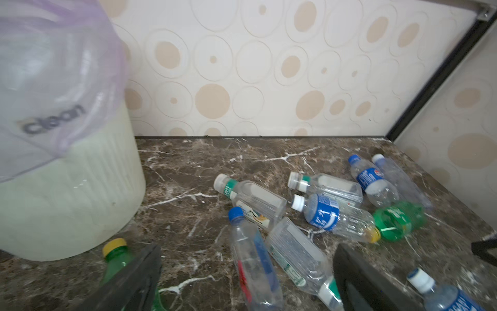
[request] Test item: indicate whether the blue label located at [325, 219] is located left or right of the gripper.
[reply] right
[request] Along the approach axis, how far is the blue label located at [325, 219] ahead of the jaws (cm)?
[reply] Roughly 19.7cm ahead of the tips.
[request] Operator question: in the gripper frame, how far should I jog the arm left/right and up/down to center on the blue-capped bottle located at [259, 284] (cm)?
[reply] The gripper should go 2.1cm to the right and 18.0cm down.
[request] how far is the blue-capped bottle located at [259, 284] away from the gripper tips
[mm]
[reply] About 200mm.
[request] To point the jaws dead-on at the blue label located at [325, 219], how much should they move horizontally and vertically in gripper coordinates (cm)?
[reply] The alignment correction needed for the blue label located at [325, 219] in the gripper's own frame is 16.2cm to the right and 17.7cm down.
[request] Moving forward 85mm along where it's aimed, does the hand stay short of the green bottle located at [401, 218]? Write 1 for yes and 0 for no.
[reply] 1
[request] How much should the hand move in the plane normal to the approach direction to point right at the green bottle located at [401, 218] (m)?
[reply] The alignment correction needed for the green bottle located at [401, 218] in gripper coordinates is 0.327m to the right and 0.184m down.
